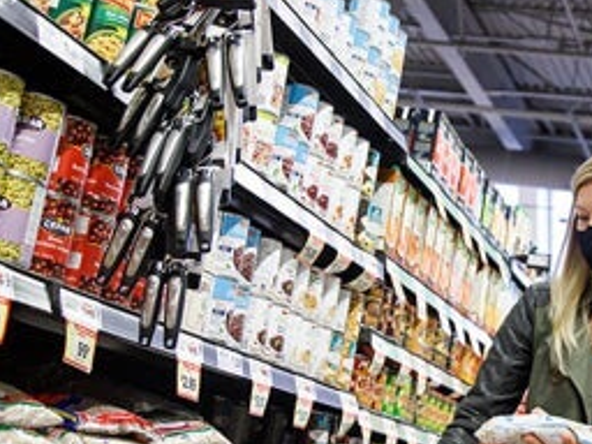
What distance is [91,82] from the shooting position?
226 cm

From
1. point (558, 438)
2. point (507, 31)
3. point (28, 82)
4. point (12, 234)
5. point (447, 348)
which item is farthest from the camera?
point (507, 31)

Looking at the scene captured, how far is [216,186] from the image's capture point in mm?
2173

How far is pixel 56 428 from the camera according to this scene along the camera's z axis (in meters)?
2.20

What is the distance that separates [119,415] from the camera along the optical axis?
7.69ft

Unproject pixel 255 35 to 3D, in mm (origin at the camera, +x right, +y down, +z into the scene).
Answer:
(-75, -364, 2310)

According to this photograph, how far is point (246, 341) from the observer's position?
287 centimetres

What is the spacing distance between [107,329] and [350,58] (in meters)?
1.56

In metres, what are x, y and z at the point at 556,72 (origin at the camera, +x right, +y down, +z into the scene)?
(3.10, -1.78, 13.49)

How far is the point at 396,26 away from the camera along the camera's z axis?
3.95m

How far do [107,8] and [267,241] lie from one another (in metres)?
0.90

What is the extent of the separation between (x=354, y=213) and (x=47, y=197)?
1.44m

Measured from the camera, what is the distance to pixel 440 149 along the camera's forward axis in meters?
4.50

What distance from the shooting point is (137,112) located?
213 cm

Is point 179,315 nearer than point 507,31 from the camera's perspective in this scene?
Yes

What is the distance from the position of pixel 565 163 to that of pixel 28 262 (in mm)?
13211

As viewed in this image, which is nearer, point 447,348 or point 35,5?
point 35,5

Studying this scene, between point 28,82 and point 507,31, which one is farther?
point 507,31

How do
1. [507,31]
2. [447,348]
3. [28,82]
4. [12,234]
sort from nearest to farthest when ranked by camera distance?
[12,234], [28,82], [447,348], [507,31]

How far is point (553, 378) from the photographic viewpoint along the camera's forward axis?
2.45 meters

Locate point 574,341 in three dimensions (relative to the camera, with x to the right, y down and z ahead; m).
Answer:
(0.61, 0.26, 2.44)

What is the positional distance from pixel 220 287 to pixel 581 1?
32.3 ft

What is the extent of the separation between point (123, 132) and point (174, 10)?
0.27 metres
